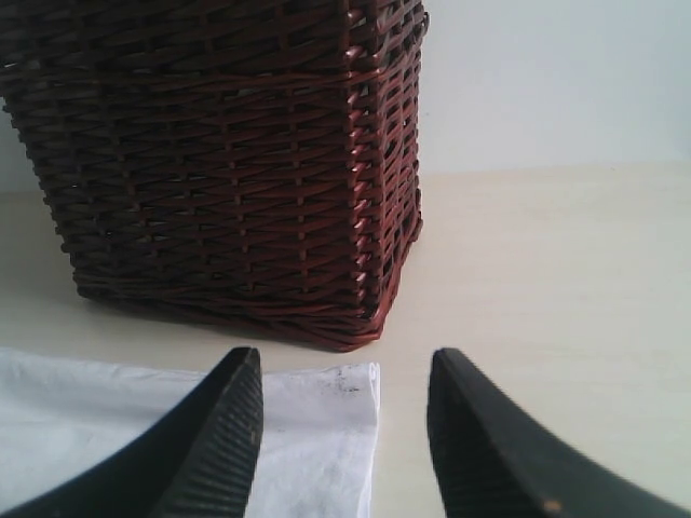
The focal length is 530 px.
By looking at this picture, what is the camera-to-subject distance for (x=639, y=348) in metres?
0.40

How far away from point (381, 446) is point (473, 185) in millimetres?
396

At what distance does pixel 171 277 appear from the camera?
1.421ft

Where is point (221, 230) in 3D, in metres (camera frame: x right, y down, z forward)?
(-0.089, -0.005, 0.389)

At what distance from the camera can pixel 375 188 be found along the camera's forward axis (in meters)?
0.35

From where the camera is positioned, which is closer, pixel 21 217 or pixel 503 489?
pixel 503 489

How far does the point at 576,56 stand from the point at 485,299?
1.099ft

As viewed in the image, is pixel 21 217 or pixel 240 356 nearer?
pixel 240 356

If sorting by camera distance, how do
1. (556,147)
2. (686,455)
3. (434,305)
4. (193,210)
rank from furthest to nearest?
(556,147), (434,305), (193,210), (686,455)

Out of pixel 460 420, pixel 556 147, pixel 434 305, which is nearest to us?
pixel 460 420

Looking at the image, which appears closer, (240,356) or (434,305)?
(240,356)

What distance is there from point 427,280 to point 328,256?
14.1 centimetres

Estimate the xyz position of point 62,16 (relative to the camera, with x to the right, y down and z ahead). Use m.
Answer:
(-0.176, -0.138, 0.335)

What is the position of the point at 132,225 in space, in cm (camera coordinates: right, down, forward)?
(-16.3, -1.0, 41.2)

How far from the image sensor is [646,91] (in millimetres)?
630

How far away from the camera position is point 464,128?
0.66 m

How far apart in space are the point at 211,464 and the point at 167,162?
32.0cm

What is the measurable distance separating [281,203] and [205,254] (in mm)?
85

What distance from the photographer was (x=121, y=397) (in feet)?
1.22

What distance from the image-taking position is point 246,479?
0.343ft

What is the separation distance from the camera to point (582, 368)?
1.251ft

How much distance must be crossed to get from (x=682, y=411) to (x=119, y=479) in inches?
14.91

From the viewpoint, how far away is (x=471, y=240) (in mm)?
540
